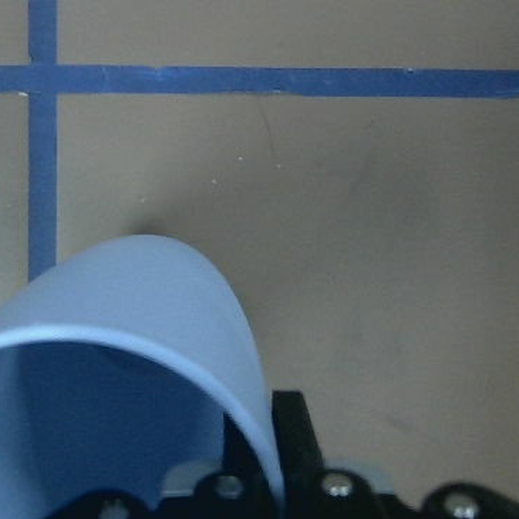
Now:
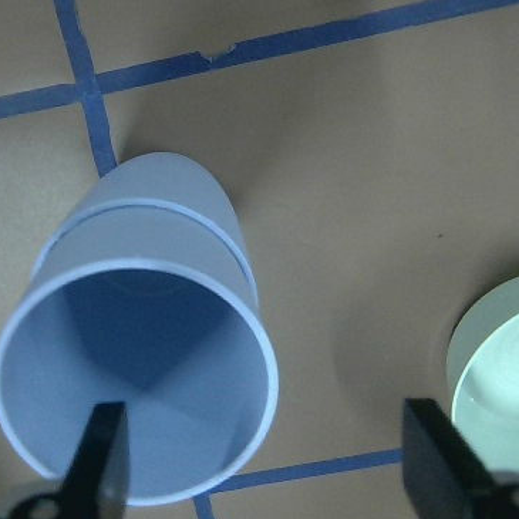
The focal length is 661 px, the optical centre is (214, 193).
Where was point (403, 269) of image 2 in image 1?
out of view
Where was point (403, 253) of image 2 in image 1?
out of view
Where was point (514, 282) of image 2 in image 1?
out of view
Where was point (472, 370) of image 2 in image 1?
out of view
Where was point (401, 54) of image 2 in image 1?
out of view
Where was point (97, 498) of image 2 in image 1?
on the gripper
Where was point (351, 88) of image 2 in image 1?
out of view
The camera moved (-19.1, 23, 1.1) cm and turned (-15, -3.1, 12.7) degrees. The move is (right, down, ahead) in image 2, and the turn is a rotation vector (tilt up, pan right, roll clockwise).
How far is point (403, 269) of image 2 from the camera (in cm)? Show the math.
In image 1: out of view, so can't triangulate
Depth by eye ≈ 33.3 cm
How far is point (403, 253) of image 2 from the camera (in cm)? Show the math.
In image 1: out of view, so can't triangulate
Depth by eye ≈ 33.0 cm
